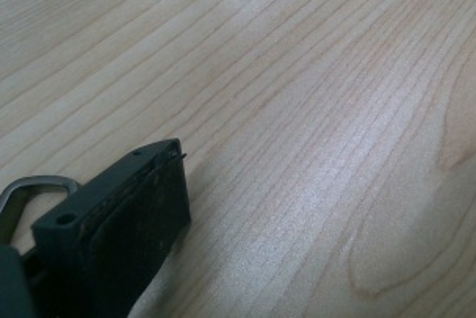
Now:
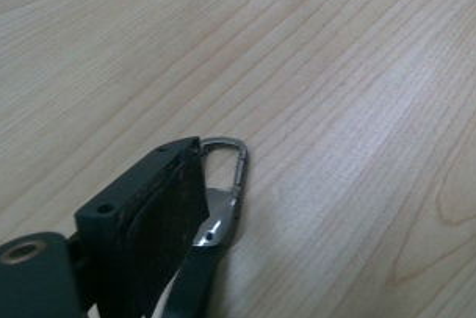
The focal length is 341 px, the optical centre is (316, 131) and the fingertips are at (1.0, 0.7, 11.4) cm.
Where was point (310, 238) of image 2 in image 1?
out of view
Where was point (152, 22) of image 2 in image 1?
out of view
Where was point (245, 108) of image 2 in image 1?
[95, 135]
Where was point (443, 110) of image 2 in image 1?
[362, 133]
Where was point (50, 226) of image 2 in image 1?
out of view
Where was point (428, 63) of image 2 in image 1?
[344, 74]
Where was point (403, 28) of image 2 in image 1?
[315, 32]
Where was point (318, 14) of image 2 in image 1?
[211, 15]
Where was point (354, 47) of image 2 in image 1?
[252, 54]
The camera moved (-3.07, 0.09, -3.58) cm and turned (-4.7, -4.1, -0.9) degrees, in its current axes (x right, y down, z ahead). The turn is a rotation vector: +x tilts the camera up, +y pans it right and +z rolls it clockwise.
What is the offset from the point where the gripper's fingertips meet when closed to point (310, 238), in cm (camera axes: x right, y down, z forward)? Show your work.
Same point in image 1: out of view, so can't triangulate
Depth by eye: about 12.5 cm
Right of the camera = (x - centre x) * depth / focal length = (310 - 316) * 12.5 / 341 = -0.2 cm
Down from the camera = (y - centre y) * depth / focal length = (238 - 131) * 12.5 / 341 = 3.9 cm
Offset = (right, down, depth) - fingertips = (-0.2, 3.9, 12.5) - (1.0, 0.7, 11.4) = (-1.2, 3.2, 1.1) cm
Between the fingers? no
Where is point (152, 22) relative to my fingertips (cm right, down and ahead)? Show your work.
Same point in image 1: out of view, so can't triangulate
Depth by eye: about 16.8 cm
Right of the camera = (x - centre x) * depth / focal length = (152 - 316) * 16.8 / 341 = -8.1 cm
Down from the camera = (y - centre y) * depth / focal length = (22 - 131) * 16.8 / 341 = -5.4 cm
Offset = (right, down, depth) - fingertips = (-8.1, -5.4, 16.8) - (1.0, 0.7, 11.4) = (-9.1, -6.1, 5.4) cm
Between the fingers? no
